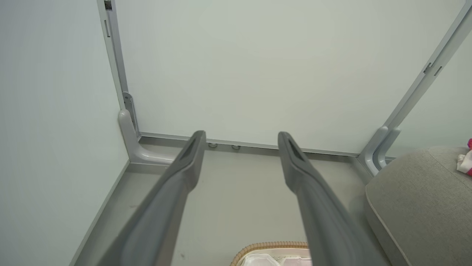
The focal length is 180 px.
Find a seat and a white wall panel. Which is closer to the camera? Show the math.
Seat: pixel (412, 195), depth ≈ 42.7 cm
White wall panel: pixel (239, 73), depth ≈ 56.4 cm
Compare the depths: 42.7 < 56.4
Closer: seat
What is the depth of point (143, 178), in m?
0.618
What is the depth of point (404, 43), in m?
0.533
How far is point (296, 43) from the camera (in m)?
0.519
